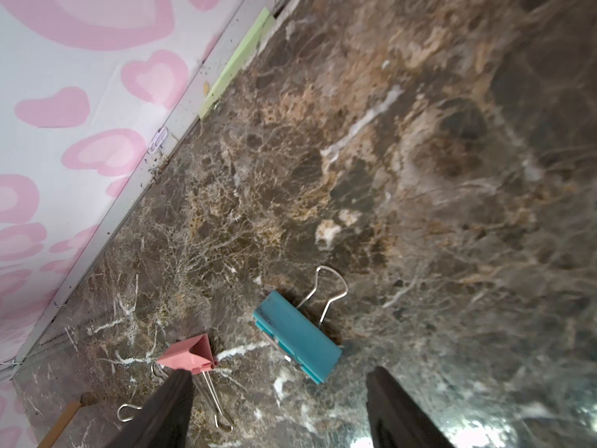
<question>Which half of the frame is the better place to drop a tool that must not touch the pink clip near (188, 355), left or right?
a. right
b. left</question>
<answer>a</answer>
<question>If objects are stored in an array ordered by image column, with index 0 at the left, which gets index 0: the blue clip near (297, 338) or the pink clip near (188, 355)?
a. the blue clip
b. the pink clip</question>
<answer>b</answer>
